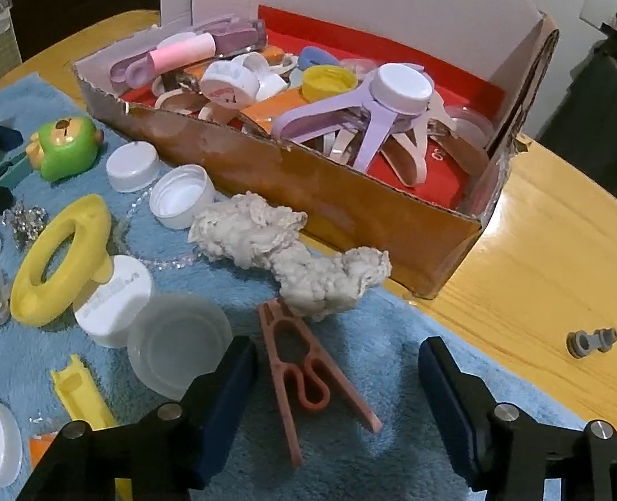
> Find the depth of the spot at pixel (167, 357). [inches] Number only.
4.7
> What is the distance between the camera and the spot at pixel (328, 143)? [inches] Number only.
6.7
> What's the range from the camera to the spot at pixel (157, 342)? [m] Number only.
0.121
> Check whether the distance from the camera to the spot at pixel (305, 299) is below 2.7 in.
nope
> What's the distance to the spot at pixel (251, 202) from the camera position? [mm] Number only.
145
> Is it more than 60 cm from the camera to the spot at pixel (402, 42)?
nope
